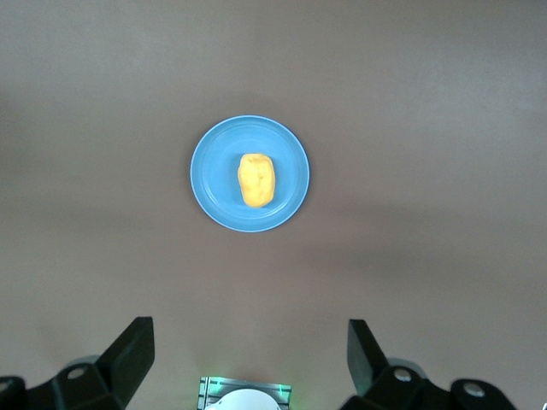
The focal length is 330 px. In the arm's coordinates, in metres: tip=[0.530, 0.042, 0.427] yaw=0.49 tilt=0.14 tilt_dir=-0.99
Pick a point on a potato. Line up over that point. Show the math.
Potato: at (255, 172)
Spot straight below the gripper: (263, 183)
Offset right in the image ≈ -0.012 m
Offset up in the image ≈ 0.018 m
Image right, in the arm's axes = (cos(yaw), sin(yaw)) = (cos(0.49), sin(0.49)) = (0.882, 0.471)
Image up, in the arm's axes = (-sin(yaw), cos(yaw)) = (-0.471, 0.882)
Move = offset right × image right + offset up × image up = -0.012 × (0.882, 0.471) + 0.018 × (-0.471, 0.882) = (-0.019, 0.010) m
Target = tip + move = (0.530, 0.042) + (-0.019, 0.010) = (0.511, 0.052) m
Length of the move = √((-0.019)² + 0.010²) = 0.021 m
Lined up before the move (within 0.02 m)? 0.021 ≥ 0.02, so no
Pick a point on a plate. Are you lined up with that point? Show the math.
Plate: at (244, 134)
Spot straight below the gripper: (263, 183)
Offset right in the image ≈ -0.031 m
Offset up in the image ≈ 0.076 m
Image right, in the arm's axes = (cos(yaw), sin(yaw)) = (cos(0.49), sin(0.49)) = (0.882, 0.471)
Image up, in the arm's axes = (-sin(yaw), cos(yaw)) = (-0.471, 0.882)
Move = offset right × image right + offset up × image up = -0.031 × (0.882, 0.471) + 0.076 × (-0.471, 0.882) = (-0.063, 0.052) m
Target = tip + move = (0.530, 0.042) + (-0.063, 0.052) = (0.467, 0.094) m
Length of the move = √((-0.063)² + 0.052²) = 0.082 m
Lined up (within 0.02 m)? 0.082 ≥ 0.02, so no
